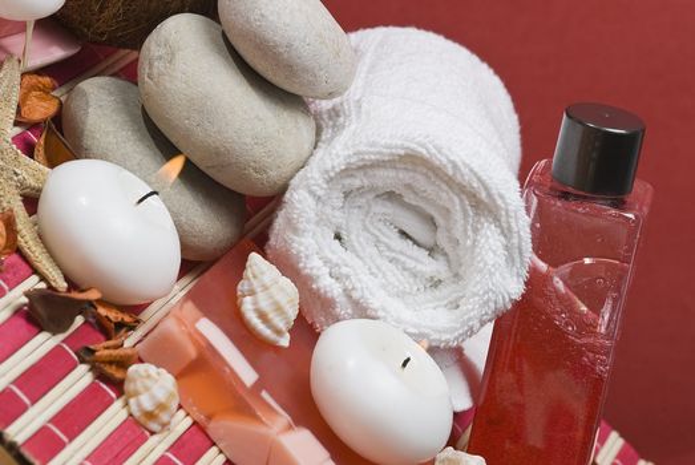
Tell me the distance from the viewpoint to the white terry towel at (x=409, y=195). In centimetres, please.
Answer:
approx. 53.7 centimetres
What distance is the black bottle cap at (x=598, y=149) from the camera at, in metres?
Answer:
approx. 0.532 metres
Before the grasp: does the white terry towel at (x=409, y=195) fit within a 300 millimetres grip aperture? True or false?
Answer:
true
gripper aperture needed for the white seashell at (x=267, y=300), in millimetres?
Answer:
approx. 20 millimetres
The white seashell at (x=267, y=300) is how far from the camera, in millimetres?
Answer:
approx. 518 millimetres
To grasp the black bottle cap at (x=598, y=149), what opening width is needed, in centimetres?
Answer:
approx. 3.1 centimetres
